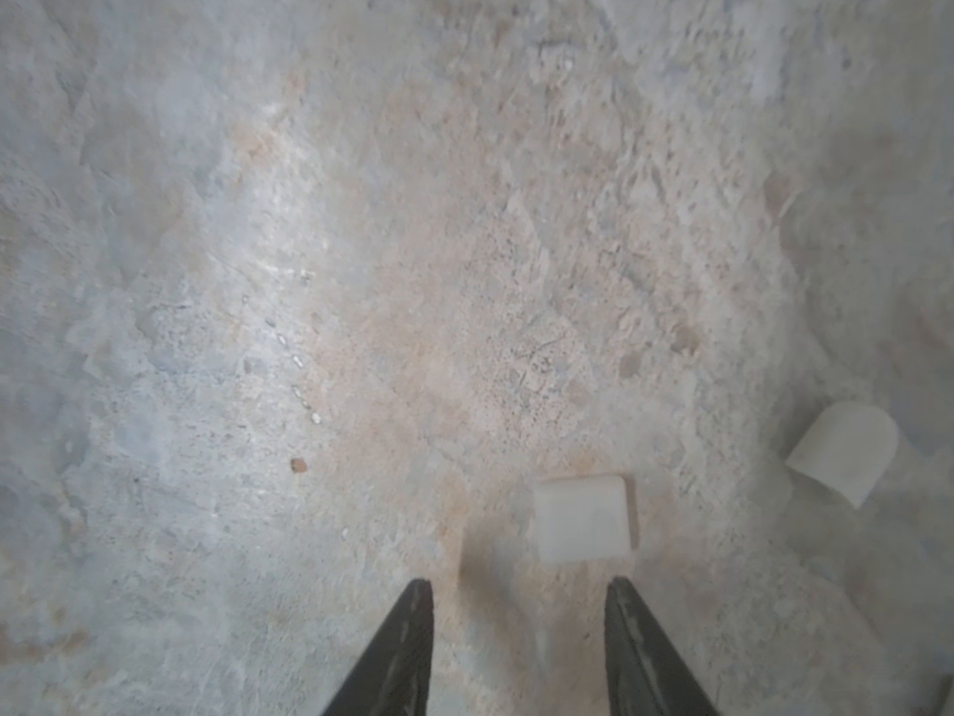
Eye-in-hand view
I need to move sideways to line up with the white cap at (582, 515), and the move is 15 mm right.
